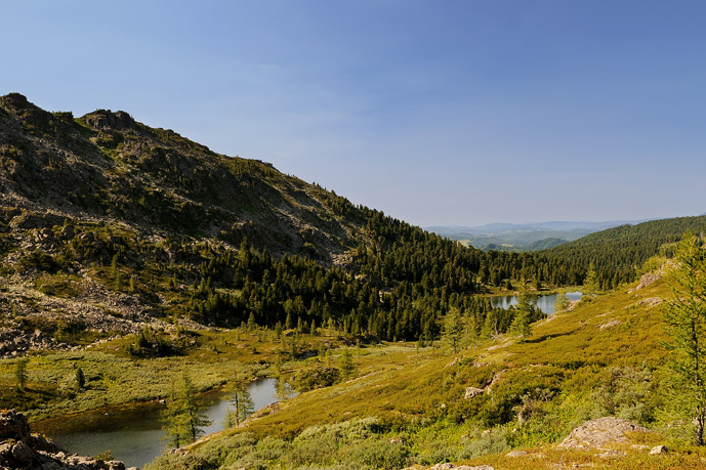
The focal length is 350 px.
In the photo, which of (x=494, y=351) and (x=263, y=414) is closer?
(x=494, y=351)

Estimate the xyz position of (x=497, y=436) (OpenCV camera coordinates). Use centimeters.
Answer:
(826, 1149, 1828)

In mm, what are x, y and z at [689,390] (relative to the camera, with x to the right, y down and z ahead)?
(13576, 6312, 12555)

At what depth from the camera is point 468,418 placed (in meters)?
23.6

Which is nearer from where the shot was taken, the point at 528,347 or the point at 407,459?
the point at 407,459

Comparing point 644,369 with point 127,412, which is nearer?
point 644,369

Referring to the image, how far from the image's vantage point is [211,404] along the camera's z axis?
63693 mm

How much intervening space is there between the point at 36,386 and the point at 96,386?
29.0ft

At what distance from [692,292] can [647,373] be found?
1264 centimetres

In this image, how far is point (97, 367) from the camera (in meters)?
78.5

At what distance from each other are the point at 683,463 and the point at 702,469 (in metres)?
0.97

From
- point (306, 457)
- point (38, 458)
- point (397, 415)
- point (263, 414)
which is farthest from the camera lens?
point (263, 414)

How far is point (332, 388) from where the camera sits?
5738cm

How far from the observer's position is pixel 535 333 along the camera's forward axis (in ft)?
171

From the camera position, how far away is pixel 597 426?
1564 cm

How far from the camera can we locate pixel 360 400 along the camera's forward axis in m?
38.0

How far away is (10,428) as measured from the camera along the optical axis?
52.8 ft

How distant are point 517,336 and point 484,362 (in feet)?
64.2

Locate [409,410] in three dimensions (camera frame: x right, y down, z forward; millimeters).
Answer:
(4880, 14787, 27781)

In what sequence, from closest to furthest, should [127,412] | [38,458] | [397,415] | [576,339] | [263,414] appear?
[38,458] < [397,415] < [576,339] < [263,414] < [127,412]

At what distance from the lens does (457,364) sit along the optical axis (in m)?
37.6

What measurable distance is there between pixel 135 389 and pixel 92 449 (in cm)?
2568

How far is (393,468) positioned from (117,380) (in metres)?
78.4
